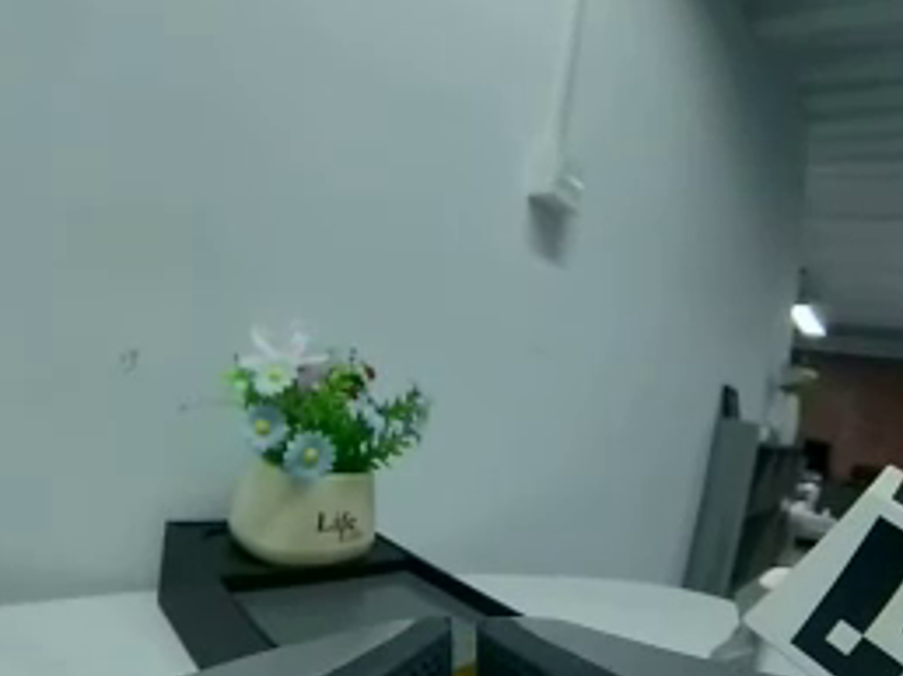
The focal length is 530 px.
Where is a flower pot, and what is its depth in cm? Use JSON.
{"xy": [292, 523], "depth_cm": 39.5}
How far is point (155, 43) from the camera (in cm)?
39.8
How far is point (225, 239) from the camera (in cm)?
47.3
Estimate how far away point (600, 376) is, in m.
0.977
